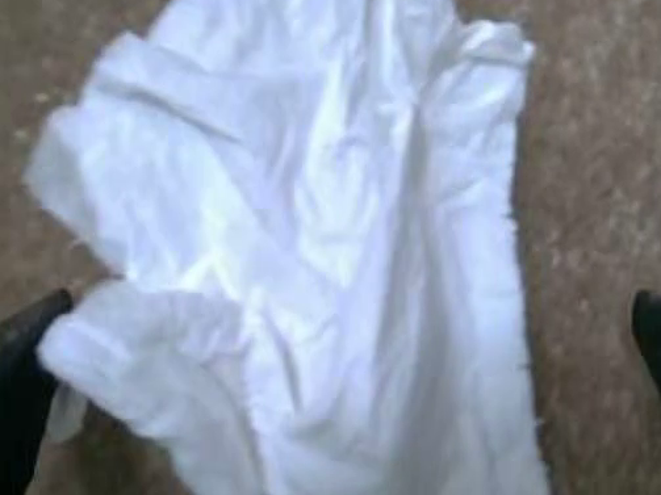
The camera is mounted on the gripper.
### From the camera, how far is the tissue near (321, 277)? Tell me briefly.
Estimated at 11.0 centimeters.

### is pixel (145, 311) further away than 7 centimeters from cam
yes

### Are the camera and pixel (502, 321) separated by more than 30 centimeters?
no

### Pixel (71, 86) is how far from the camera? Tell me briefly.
I'd say 12.4 centimeters.

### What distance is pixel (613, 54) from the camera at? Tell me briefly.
Maybe 14.1 centimeters.

